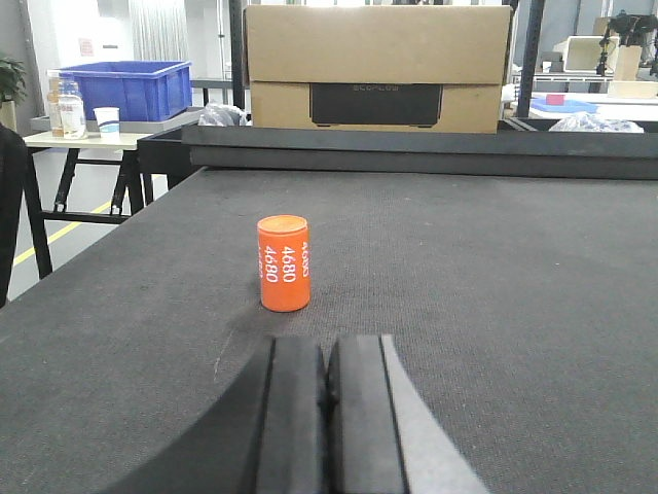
Comparing the blue plastic crate and the orange cylinder, the smaller distance from the camera belongs to the orange cylinder.
The true width of the orange cylinder is 0.04 m.
From the viewpoint of this photo, the pale side table is 1.44 m away.
